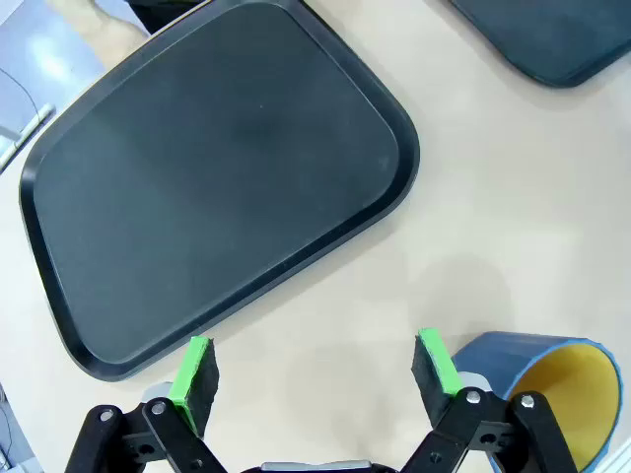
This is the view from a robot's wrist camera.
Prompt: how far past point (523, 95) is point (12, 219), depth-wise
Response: About 1.5 inches.

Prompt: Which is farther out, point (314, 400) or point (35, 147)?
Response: Point (35, 147).

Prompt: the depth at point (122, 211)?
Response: About 10.8 inches.

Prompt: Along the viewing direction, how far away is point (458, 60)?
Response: About 10.4 inches.

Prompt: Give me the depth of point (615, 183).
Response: About 9.3 inches.

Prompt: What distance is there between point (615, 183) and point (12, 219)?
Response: About 24.1 inches.

